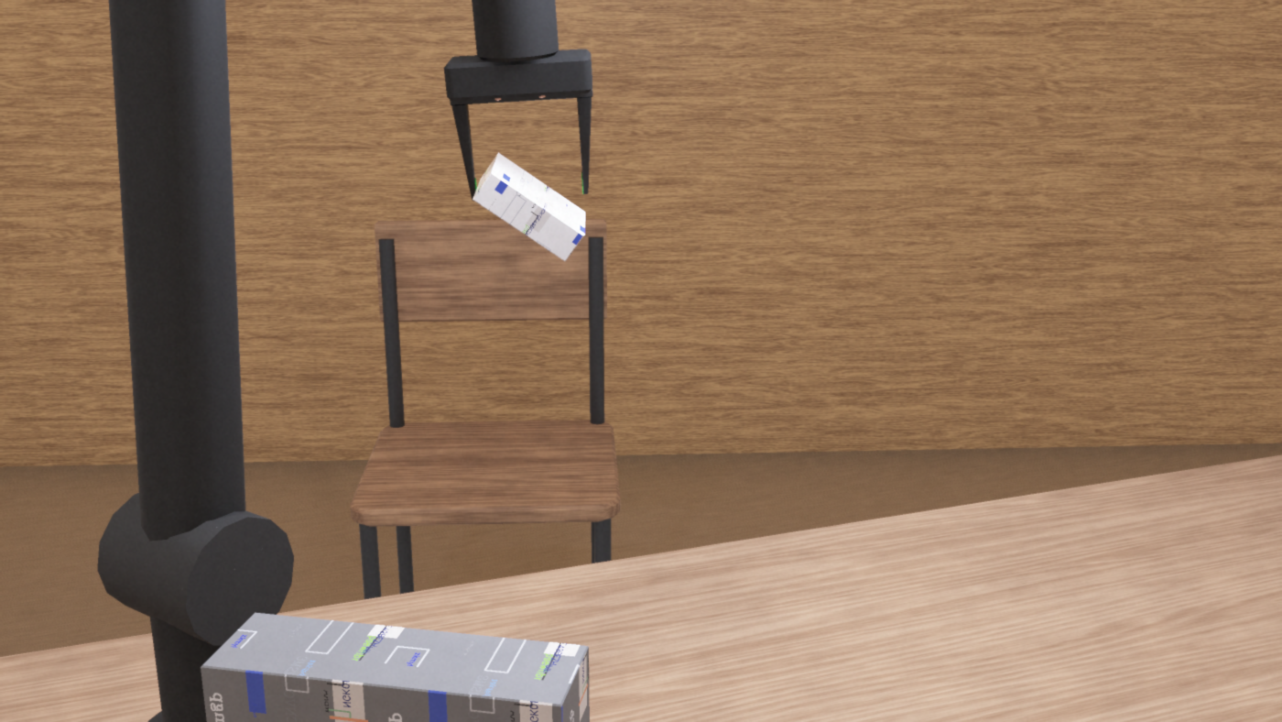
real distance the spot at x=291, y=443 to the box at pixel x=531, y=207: 2.63 meters
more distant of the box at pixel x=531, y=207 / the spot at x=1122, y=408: the spot at x=1122, y=408
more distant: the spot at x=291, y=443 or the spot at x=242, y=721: the spot at x=291, y=443
